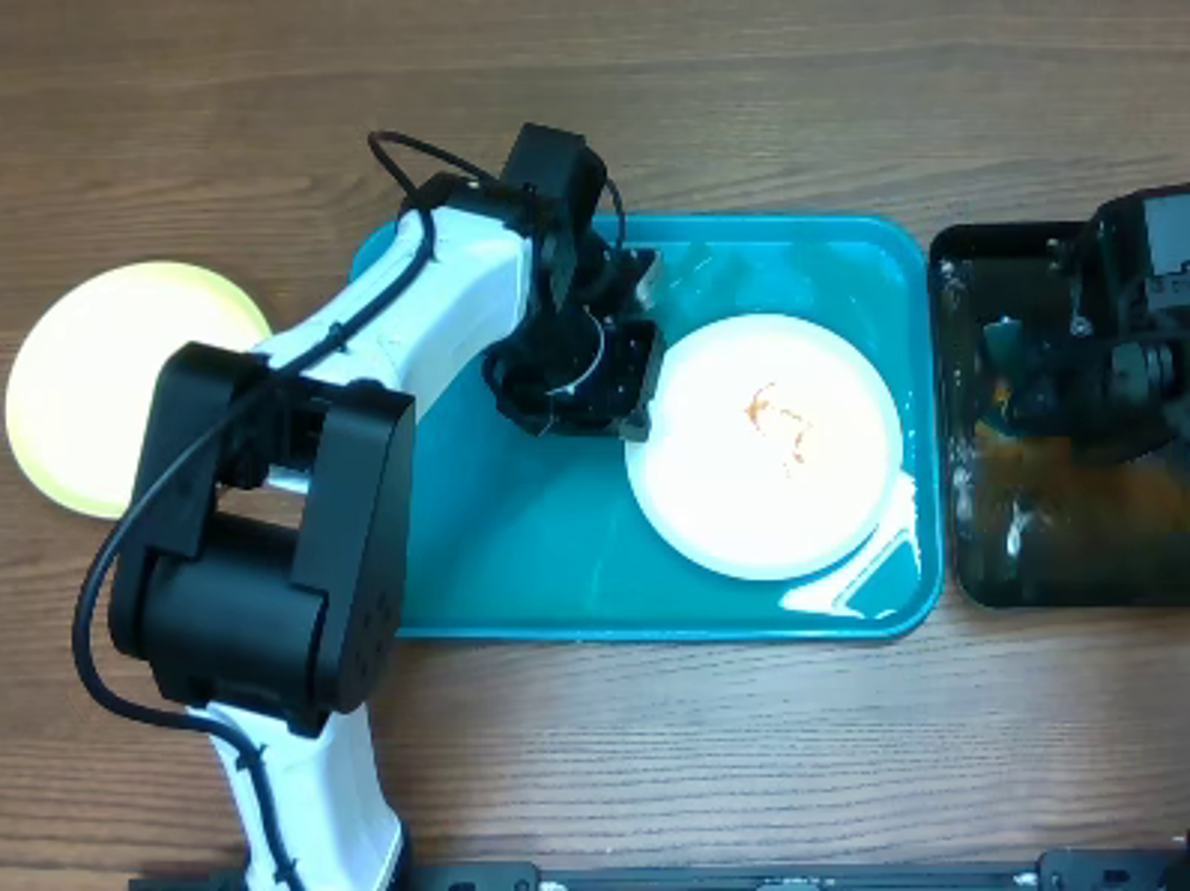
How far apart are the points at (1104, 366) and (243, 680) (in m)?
0.50
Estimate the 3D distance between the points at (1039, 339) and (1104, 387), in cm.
5.9
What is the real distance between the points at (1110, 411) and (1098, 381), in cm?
1.9
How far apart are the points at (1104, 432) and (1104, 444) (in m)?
0.03
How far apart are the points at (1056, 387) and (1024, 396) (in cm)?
2.2
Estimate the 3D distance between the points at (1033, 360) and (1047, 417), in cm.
3.5
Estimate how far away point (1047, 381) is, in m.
0.83
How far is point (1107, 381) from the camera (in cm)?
78.8
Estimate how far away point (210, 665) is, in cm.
50.3
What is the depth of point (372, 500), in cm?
48.8
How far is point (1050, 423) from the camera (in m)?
0.82
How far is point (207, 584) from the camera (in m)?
0.50
